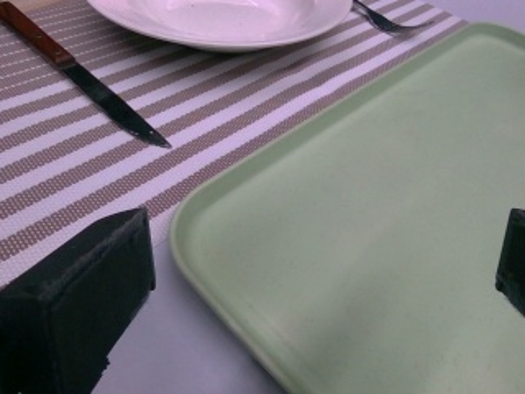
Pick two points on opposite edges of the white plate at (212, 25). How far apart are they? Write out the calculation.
Physical size: about 14.0 cm
Edge pixels: (125, 26), (333, 26)
Size in the image = 333 - 125 = 208 px
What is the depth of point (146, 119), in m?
0.224
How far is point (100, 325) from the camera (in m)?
0.065
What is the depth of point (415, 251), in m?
0.181
